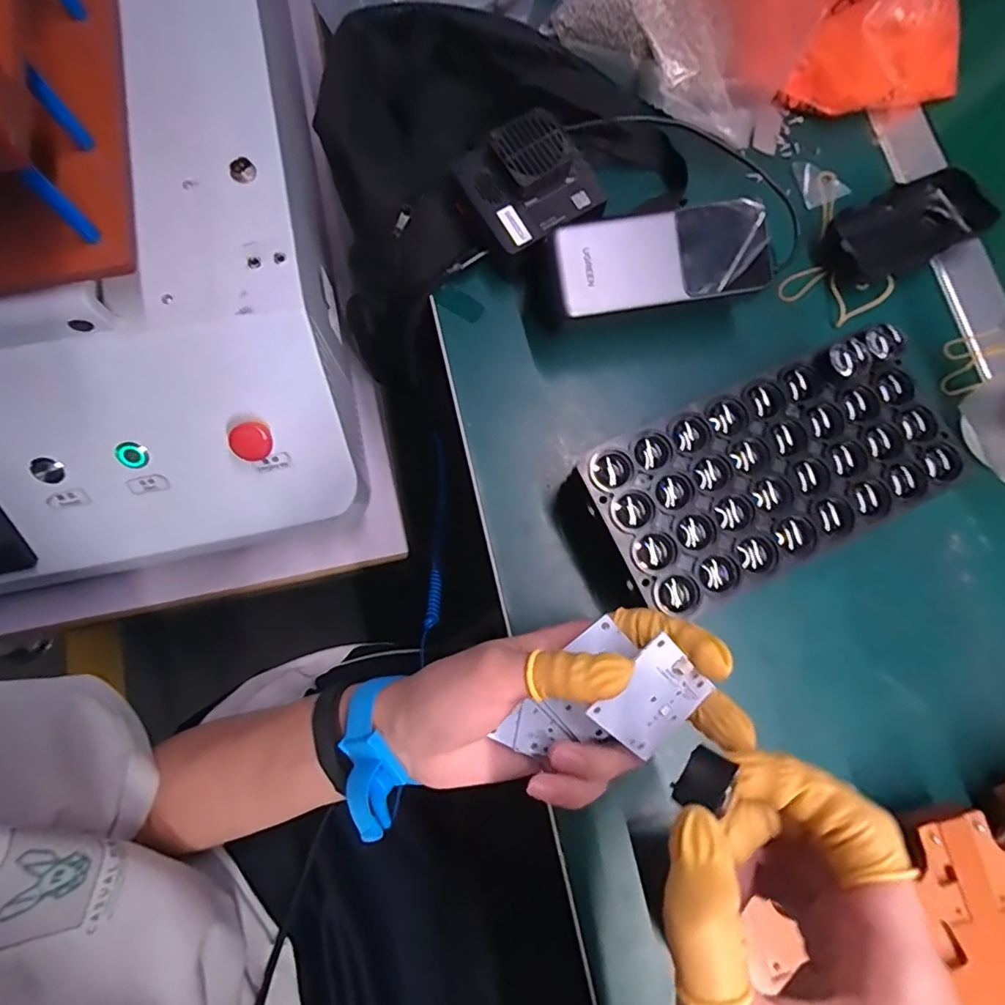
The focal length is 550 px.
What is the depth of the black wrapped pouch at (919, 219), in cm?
37.4
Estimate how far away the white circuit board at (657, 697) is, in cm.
22.6
